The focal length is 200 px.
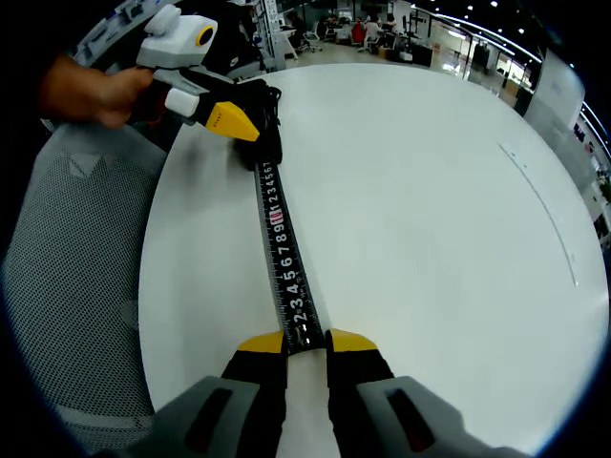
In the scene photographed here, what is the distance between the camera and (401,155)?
7.84 inches

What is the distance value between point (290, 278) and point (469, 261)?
0.502ft

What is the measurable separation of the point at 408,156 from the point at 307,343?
0.703 feet

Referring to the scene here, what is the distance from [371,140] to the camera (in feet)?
0.704

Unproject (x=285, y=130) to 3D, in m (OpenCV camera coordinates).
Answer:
(-0.029, -0.141, 0.240)

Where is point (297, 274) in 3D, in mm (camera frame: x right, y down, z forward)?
(-7, 24, 129)

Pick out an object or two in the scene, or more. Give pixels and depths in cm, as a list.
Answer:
- blade (284, 250): 14.1 cm

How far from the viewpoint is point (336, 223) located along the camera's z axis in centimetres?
16.5

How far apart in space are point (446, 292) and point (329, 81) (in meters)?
0.426

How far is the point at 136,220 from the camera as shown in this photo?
0.202m

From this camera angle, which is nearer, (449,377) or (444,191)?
(449,377)

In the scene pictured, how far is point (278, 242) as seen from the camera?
0.476 ft

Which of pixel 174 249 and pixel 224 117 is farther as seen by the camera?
pixel 174 249

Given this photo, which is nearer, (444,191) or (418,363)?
(418,363)

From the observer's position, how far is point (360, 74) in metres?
0.352

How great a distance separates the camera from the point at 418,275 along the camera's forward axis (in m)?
0.136

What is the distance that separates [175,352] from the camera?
0.122 metres

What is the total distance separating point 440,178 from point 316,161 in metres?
0.139
